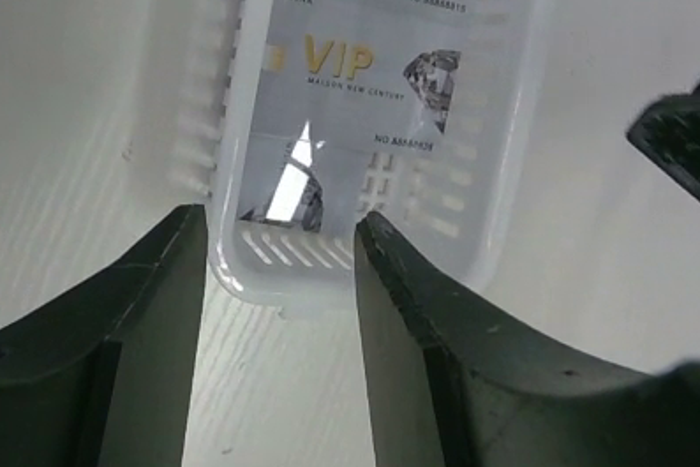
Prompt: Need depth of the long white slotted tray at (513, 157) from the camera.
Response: 28.2cm

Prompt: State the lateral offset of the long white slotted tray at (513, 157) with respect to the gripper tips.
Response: Right: 9.7cm

